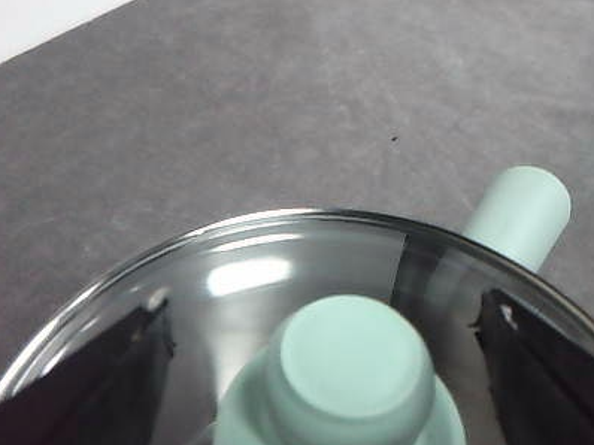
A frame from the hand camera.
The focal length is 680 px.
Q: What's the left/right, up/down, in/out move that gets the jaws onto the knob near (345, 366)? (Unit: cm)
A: 0.2 cm right, 0.6 cm down, 0.6 cm back
